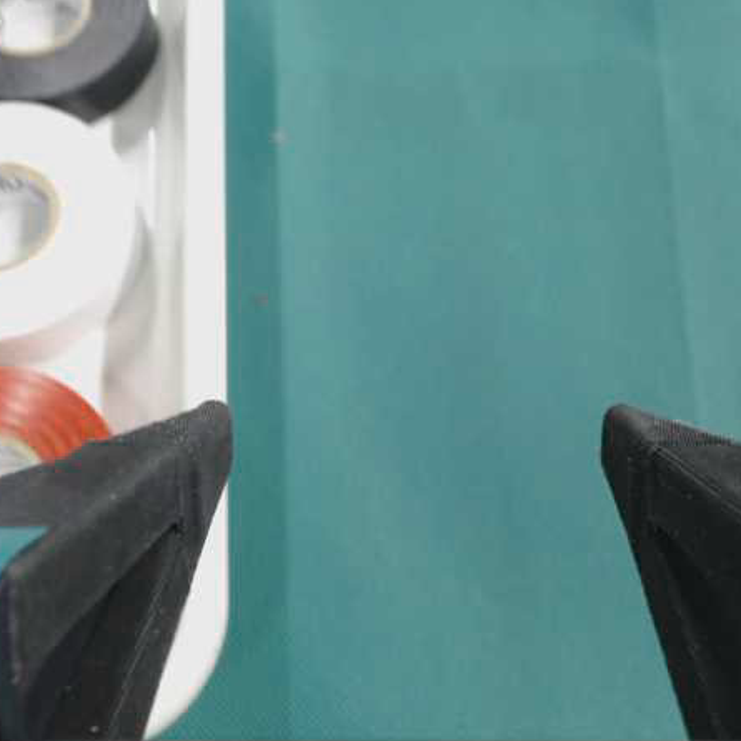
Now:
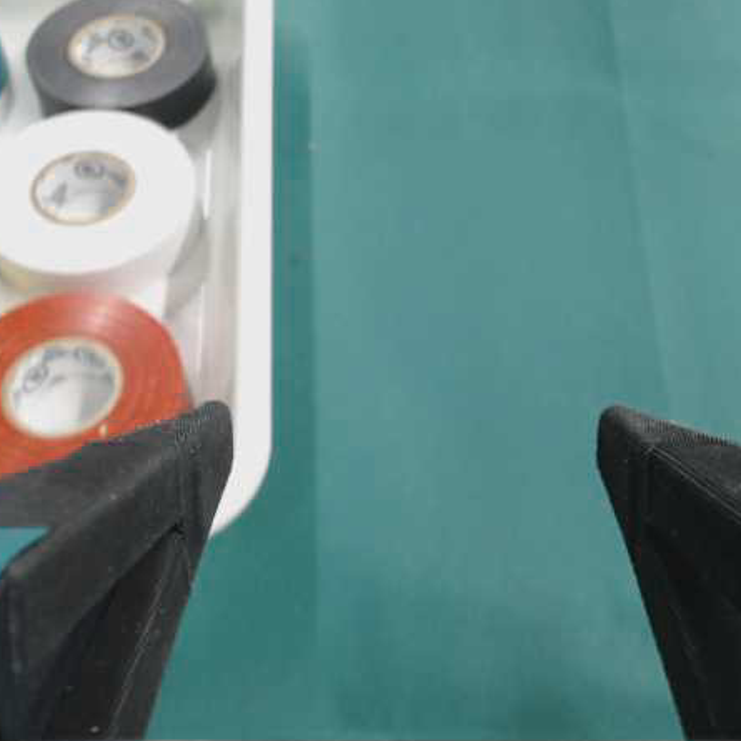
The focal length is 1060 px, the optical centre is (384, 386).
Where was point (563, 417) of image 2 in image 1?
[579, 512]
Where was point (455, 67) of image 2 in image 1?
[455, 23]
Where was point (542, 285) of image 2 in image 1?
[557, 333]
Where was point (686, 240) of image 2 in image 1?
[732, 270]
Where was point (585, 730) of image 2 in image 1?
out of view
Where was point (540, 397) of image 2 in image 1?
[552, 485]
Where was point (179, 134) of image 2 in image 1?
[114, 122]
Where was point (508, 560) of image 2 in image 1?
[512, 702]
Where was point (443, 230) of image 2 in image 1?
[439, 256]
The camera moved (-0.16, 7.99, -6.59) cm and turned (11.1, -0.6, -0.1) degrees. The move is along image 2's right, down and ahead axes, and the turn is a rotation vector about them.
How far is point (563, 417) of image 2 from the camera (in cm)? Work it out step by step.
Match in image 1: (579, 512)
Lens distortion: small
With the camera's turn undone = (579, 512) rotated by (-11.1, 0.6, 0.1) degrees = (599, 729)
Parallax in y = 729 − 417 = 312 px
Pixels from centre = 729 − 386 = 343 px
Depth = (focal length × move down − pixels from centre × move ahead) / parallax = (1060 × 7.99 − 343 × (-6.59)) / 312 = (8469.4 − (-2260.37)) / 312 = 10729.77 / 312 = 34.4 cm
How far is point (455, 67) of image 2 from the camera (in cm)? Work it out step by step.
Match in image 1: (455, 23)
Lens distortion: small
With the camera's turn undone = (455, 23) rotated by (-11.1, 0.6, 0.1) degrees = (463, 241)
Parallax in y = 241 − 67 = 174 px
Pixels from centre = 241 − 386 = -145 px
Depth = (focal length × move down − pixels from centre × move ahead) / parallax = (1060 × 7.99 − (-145) × (-6.59)) / 174 = (8469.4 − 955.55) / 174 = 7513.85 / 174 = 43.2 cm
